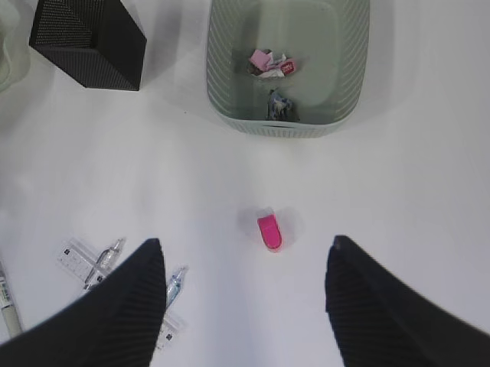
how far ahead of the gripper tips is the pink sharpener @ 268,223 along its axis
Answer in cm. Round it. Don't use digits. -> Twenty-three centimetres
Would you say the pink sharpener @ 268,223 is left or right of the gripper? -> Right
